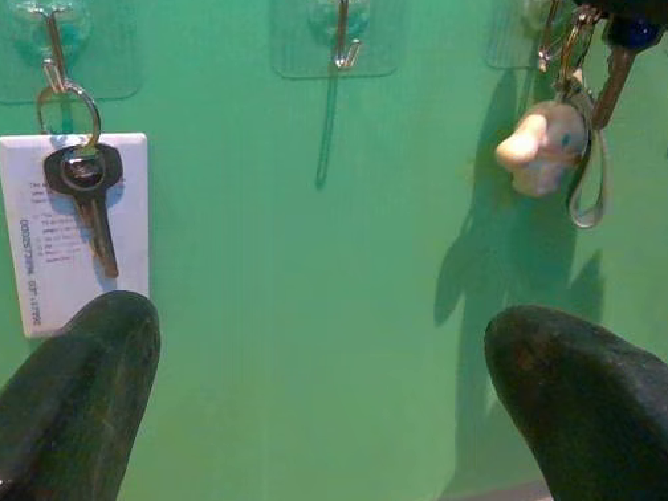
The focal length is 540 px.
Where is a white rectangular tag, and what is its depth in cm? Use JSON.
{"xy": [78, 227], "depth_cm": 20.9}
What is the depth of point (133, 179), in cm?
20.8
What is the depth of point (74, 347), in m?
0.07
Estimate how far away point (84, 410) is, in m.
0.07
